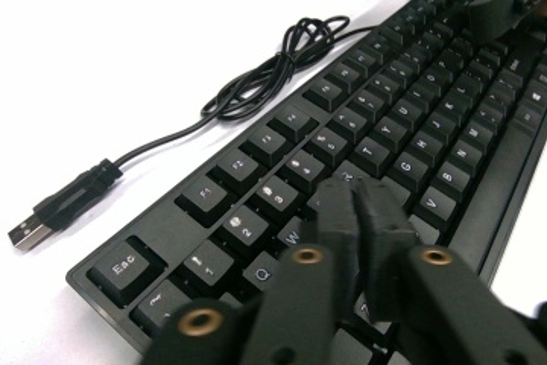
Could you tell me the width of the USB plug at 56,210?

1.2 centimetres

